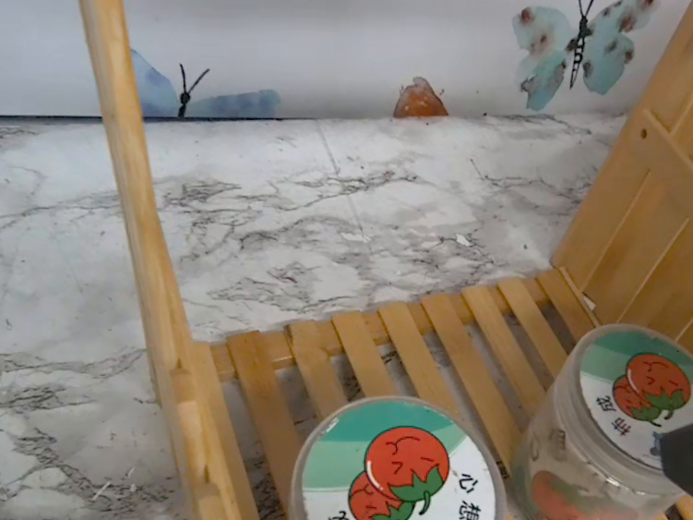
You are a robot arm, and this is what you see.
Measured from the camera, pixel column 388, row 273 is 44.7 cm away.
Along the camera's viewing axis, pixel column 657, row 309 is 36.6 cm out.
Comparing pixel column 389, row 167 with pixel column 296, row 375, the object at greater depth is pixel column 389, row 167.
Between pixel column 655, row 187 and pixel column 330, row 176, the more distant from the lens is pixel column 330, row 176.
